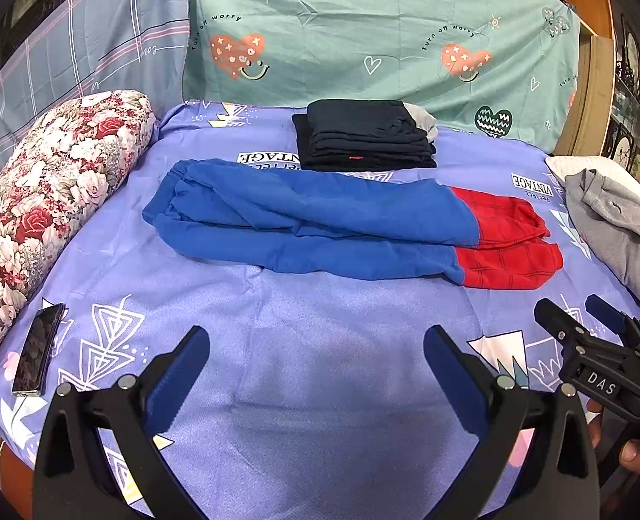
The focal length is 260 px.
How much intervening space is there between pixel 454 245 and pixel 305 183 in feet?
0.77

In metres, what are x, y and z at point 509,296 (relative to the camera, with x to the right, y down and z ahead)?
(0.245, 0.049, 0.271)

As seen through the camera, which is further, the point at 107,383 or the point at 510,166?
the point at 510,166

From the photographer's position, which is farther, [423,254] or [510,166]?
[510,166]

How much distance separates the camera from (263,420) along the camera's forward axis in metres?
0.18

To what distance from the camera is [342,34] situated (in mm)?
444

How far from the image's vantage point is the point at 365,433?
0.17 m

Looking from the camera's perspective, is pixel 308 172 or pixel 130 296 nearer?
pixel 130 296

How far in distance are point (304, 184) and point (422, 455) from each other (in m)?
0.37

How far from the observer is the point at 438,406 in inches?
7.34

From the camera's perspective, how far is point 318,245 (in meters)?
0.31

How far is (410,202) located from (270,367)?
267mm

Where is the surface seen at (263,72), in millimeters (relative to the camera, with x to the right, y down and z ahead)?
(-140, -467, 519)

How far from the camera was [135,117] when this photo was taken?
16.39 inches

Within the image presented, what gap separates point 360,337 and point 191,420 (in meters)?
0.17

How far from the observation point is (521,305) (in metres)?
0.26

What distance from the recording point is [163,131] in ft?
1.71

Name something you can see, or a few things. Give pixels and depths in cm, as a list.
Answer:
- blue-red pants (337,225): 31.2 cm
